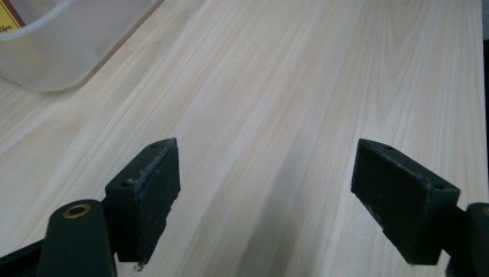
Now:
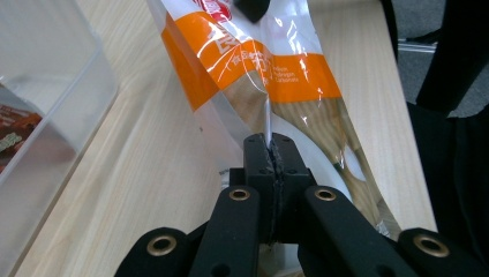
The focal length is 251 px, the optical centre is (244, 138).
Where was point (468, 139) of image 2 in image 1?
out of view
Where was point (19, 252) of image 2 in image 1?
[120, 37]
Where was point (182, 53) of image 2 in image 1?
out of view
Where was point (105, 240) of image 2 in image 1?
[190, 54]
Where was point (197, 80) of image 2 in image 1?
out of view
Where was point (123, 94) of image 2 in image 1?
out of view
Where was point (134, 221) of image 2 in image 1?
[216, 47]
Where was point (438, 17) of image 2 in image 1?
out of view
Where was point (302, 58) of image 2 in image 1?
out of view
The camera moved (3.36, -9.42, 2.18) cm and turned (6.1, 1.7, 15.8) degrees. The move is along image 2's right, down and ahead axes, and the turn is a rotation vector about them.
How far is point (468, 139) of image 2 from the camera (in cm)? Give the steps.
Match in image 1: out of view, so can't triangulate
Depth by eye ~ 25.1 cm
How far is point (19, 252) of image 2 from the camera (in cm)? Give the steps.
Match in image 1: (120, 37)
Lens distortion: small
With the camera's turn undone = (120, 37) rotated by (-6.1, -1.7, -15.8) degrees = (95, 103)
Shift in y = 103 - 252 = -149 px
Pixels from centre = 103 - 138 = -35 px
Depth = (focal length * move down - pixels from centre * move ahead) / shift = (251 * (-9.42) - (-35) * 2.18) / (-149) = (-2364.42 - (-76.3)) / (-149) = -2288.12 / (-149) = 15.4 cm
